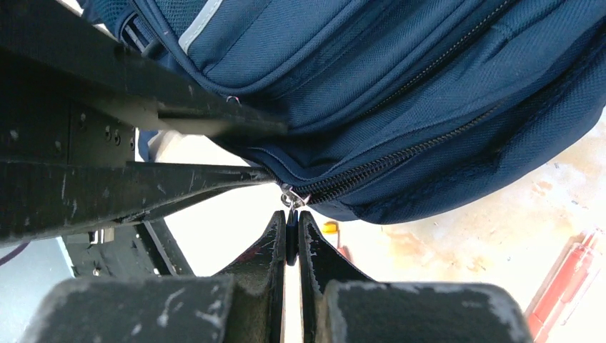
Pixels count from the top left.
Operator: Depth reading at the spot at [118, 211]?
Robot: 10.0cm
Operator: Quick one: depth of the spot at [331, 223]?
Robot: 23.5cm
Operator: As seen in the photo, which lies farther from the camera: the spot at [244, 15] or the spot at [64, 89]?
Robot: The spot at [244, 15]
Operator: Distance between the spot at [64, 89] and the spot at [244, 15] please
Robot: 8.2cm
Operator: Can you tell if the spot at [364, 153] is closer to the camera than the spot at [444, 292]? True or false?
Robot: False
